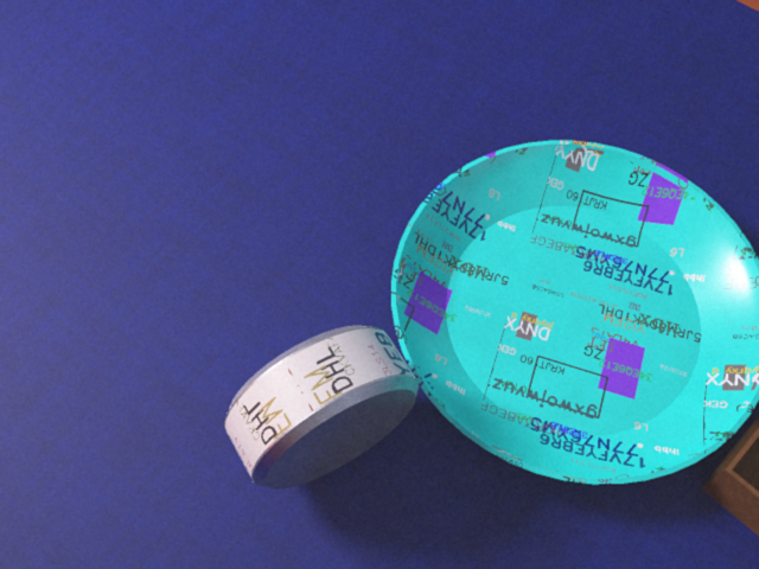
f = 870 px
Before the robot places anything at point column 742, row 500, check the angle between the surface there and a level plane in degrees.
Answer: 90
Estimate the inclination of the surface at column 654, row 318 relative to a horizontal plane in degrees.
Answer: 0
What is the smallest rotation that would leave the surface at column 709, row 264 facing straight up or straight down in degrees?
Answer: 35
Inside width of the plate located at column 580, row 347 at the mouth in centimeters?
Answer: 18.8
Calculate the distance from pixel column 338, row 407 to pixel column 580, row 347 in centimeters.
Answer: 15.6
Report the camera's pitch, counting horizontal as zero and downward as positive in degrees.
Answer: 62
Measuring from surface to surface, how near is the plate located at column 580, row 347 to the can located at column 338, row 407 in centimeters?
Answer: 0.8
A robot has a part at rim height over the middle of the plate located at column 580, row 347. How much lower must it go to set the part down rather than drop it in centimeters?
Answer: 2.2
